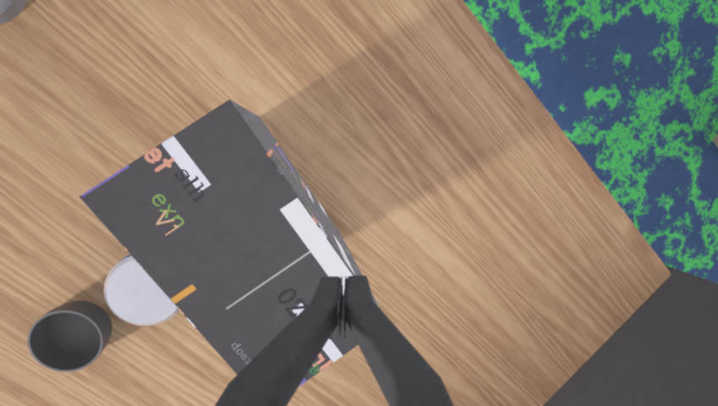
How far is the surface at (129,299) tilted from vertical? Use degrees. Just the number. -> 90
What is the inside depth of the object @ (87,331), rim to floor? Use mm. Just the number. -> 29
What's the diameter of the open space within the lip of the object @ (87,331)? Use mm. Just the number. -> 69
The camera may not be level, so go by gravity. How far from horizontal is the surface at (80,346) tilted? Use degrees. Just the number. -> 0
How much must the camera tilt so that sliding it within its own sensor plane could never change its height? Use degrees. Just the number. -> 15
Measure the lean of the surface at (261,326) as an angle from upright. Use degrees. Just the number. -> 90
